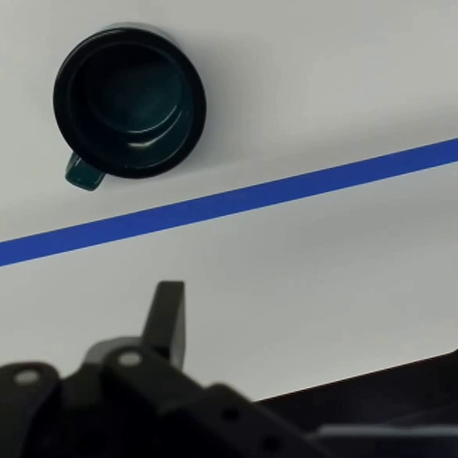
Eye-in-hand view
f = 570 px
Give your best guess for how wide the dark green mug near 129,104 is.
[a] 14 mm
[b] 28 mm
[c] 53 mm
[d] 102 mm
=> d
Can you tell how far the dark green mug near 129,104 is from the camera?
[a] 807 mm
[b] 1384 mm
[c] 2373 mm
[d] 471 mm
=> d
